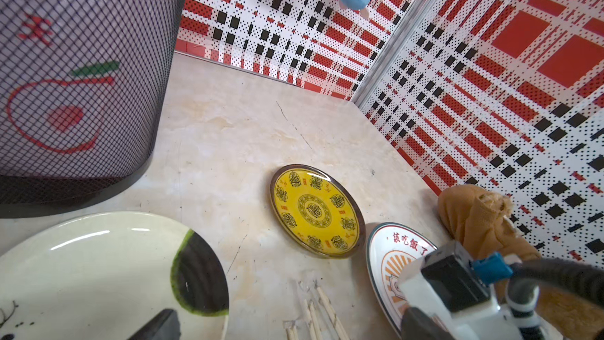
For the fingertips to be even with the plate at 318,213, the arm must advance 22.1 cm.
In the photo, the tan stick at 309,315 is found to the right of the gripper.
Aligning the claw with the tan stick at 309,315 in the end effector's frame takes 2.1 cm right and 12.3 cm down.
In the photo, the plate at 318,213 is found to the right of the gripper.
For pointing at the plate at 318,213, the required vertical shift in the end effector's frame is down.
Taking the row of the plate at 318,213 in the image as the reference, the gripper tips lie below it.
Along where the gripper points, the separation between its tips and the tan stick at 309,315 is 9.3 cm.
